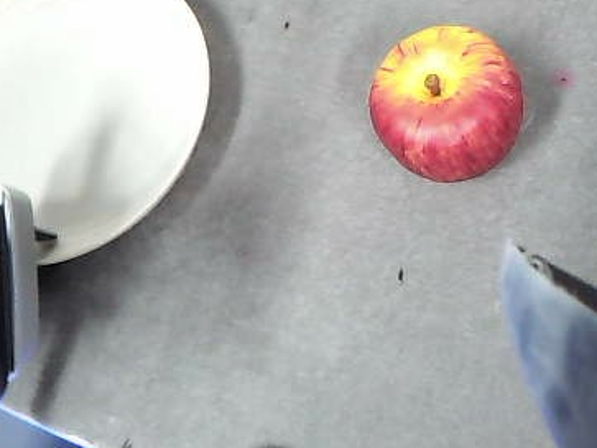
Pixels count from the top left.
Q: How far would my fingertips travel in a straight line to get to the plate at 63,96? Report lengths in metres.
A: about 0.366 m
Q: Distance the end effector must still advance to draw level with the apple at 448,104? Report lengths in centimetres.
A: about 19.7 cm
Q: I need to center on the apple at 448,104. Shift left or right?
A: right
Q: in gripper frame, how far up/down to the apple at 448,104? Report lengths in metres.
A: 0.042 m down
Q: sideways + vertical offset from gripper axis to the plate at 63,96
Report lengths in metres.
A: 0.128 m left, 0.086 m down
